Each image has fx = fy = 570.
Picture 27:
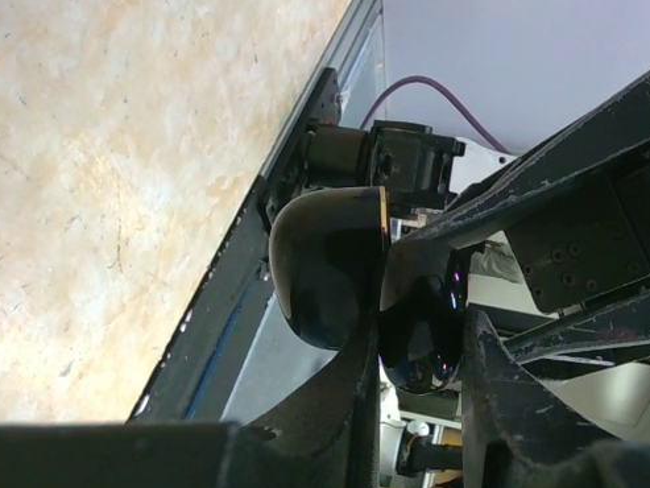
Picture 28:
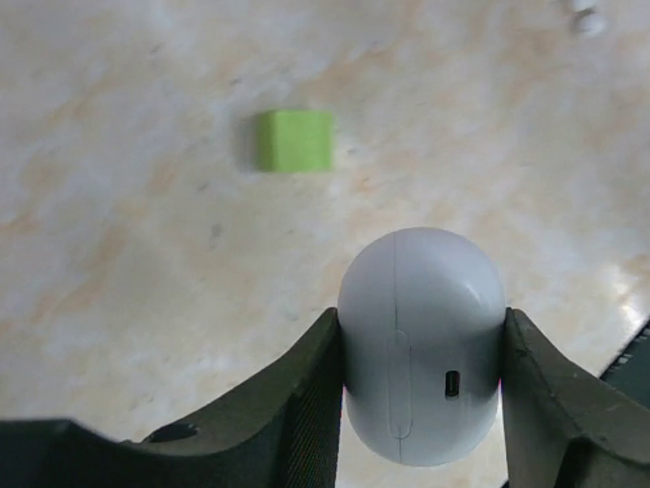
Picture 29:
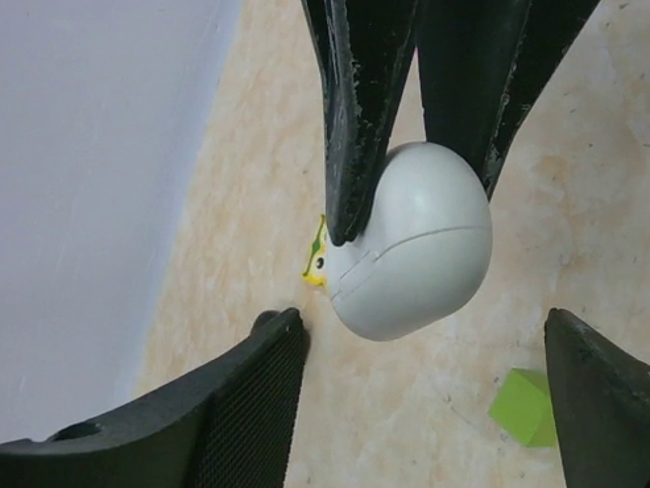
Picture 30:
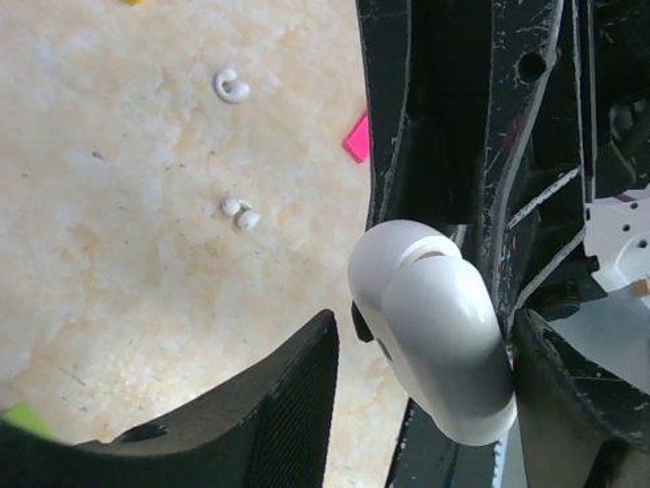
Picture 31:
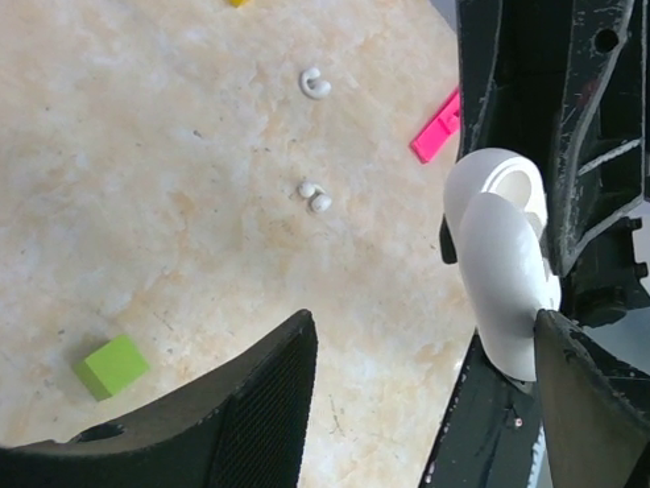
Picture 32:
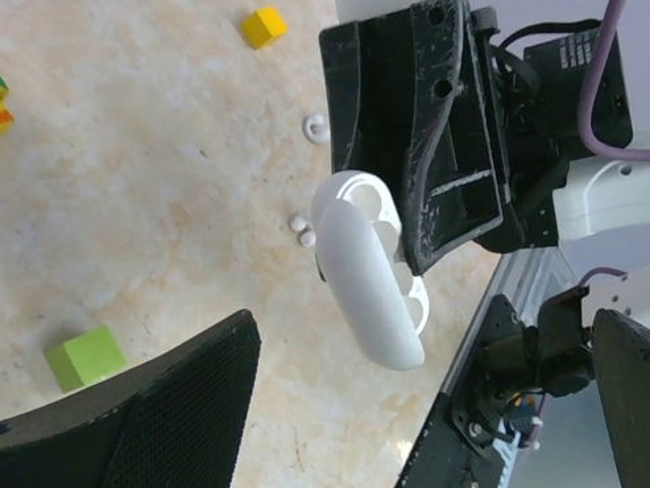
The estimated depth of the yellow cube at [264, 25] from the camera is 507 millimetres.
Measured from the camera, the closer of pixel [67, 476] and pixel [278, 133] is pixel [67, 476].
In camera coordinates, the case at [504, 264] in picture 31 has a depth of 133 millimetres.
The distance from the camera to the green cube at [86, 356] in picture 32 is 325 millimetres.
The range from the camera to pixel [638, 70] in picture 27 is 701 millimetres.
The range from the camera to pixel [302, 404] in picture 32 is 437 millimetres.
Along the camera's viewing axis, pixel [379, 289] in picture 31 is 490 millimetres out.
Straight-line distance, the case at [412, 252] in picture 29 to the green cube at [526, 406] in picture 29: 156 millimetres.
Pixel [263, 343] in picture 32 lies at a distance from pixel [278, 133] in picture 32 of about 188 millimetres.
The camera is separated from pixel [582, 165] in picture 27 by 168 millimetres.
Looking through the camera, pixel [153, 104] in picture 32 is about 436 millimetres away.
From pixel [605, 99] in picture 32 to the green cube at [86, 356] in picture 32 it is 310 millimetres.
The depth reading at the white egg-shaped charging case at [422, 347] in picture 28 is 125 millimetres.
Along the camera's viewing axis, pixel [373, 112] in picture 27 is 806 millimetres out.
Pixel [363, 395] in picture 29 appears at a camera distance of 355 millimetres.
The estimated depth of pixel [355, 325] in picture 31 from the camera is 463 millimetres.
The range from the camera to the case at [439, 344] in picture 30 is 117 millimetres.
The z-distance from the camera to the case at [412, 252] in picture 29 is 114 millimetres.
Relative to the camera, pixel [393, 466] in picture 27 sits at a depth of 1140 millimetres.
